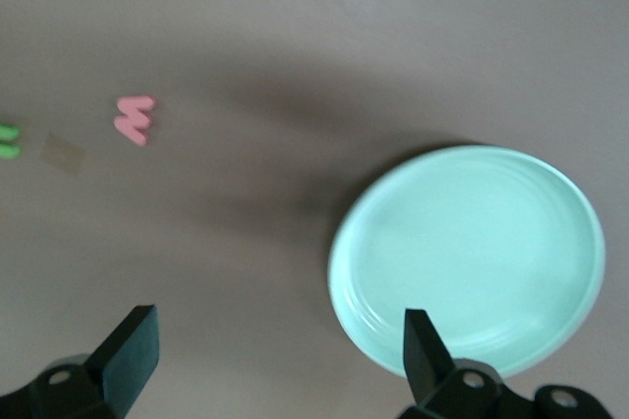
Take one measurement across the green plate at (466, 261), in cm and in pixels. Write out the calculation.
Physical span ≈ 19.8 cm
Opposite edges: (329, 260), (604, 263)
Span in pixels = sqrt((604 - 329)^2 + (263 - 260)^2) = 275 px
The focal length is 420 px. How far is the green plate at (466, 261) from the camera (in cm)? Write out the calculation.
Depth = focal length * physical span / span in pixels = 420 * 19.8 / 275 = 30.2 cm
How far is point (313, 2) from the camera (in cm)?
27.9
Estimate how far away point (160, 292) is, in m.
0.348
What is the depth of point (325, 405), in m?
0.376
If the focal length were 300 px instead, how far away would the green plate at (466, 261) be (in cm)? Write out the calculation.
Depth = focal length * physical span / span in pixels = 300 * 19.8 / 275 = 21.6 cm
